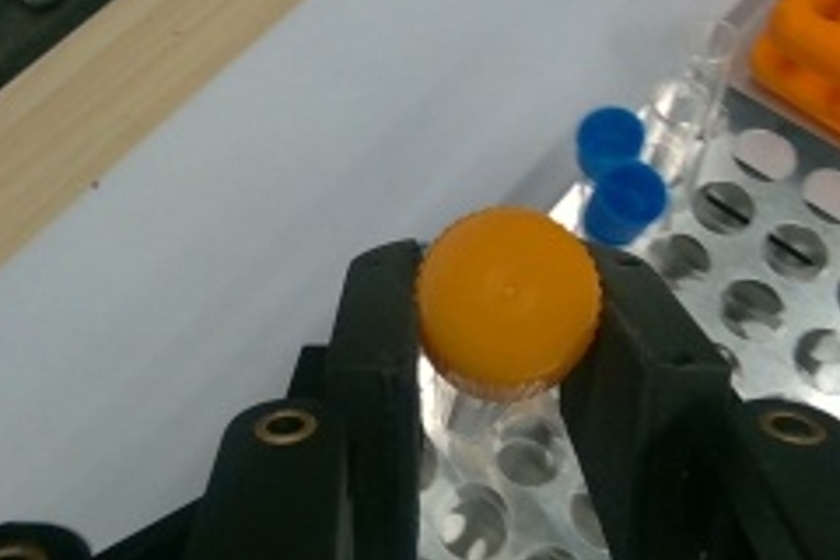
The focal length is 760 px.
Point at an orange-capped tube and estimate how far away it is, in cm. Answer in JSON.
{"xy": [512, 309], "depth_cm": 8.7}
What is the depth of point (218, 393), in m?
0.284
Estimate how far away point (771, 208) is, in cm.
22.3
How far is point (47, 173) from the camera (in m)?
0.355
